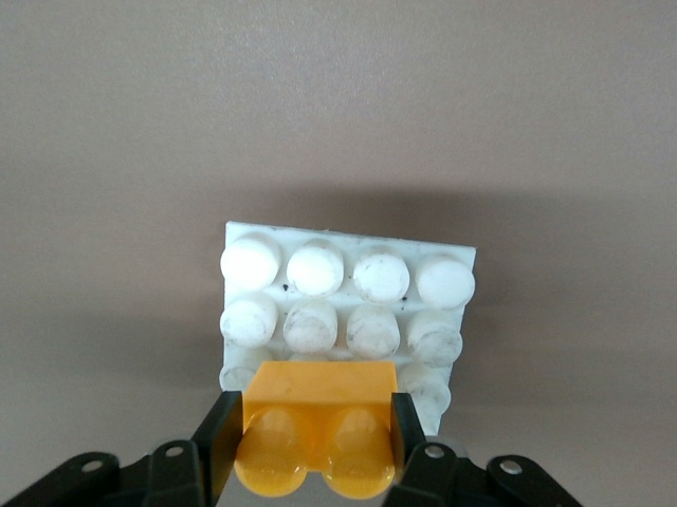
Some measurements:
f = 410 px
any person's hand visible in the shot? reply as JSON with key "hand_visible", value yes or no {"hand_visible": "no"}
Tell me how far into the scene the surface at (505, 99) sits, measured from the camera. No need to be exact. ~19 cm
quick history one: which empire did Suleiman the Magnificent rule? The Ottoman Empire
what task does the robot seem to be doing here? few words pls Stacking or assembling toy bricks
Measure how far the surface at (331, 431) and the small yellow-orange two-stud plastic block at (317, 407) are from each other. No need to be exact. ~1 cm
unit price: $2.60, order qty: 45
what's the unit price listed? The unit price is $2.60.
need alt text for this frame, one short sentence A black gripper holds an orange block over a white studded piece on a plain surface.
